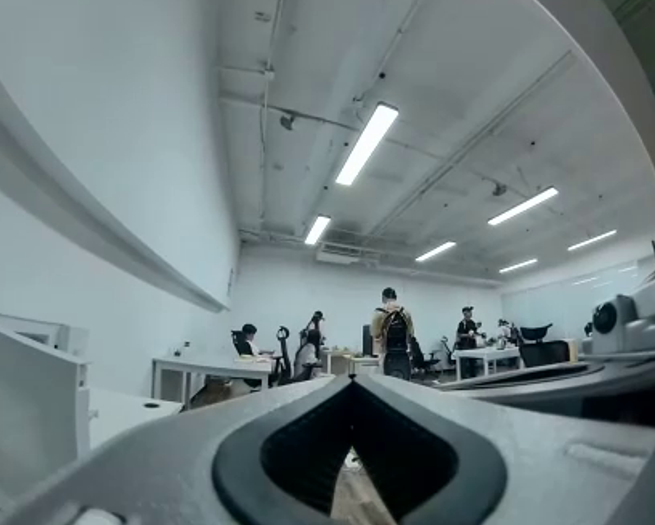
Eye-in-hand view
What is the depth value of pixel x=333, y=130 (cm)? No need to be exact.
about 265 cm
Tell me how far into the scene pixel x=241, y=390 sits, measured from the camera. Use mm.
about 3638 mm
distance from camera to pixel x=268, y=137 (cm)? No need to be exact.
about 275 cm
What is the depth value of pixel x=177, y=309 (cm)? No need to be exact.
about 232 cm
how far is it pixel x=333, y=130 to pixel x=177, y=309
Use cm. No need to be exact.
about 261 cm
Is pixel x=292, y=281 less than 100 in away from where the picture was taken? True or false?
false
